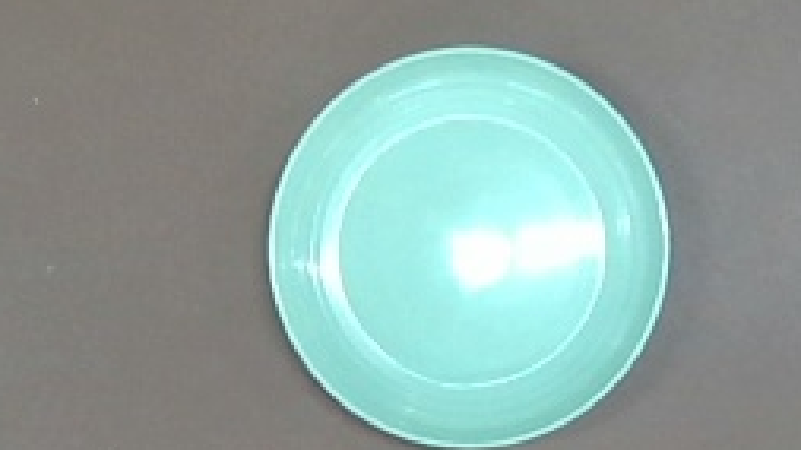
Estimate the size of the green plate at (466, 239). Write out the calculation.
Actual size ≈ 19.9 cm
Edge pixels: (468, 49), (468, 448)
Apparent size = 448 − 49 = 399 px
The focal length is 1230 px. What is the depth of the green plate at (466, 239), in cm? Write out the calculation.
Distance from the camera = focal length × actual size ÷ apparent size = 1230 × 19.9 ÷ 399 = 61.3 cm
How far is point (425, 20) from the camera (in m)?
0.627
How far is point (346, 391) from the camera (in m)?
0.617
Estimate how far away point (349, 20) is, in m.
0.628
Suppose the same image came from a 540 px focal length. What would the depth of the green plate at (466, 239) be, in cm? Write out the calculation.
Distance from the camera = focal length × actual size ÷ apparent size = 540 × 19.9 ÷ 399 = 26.9 cm
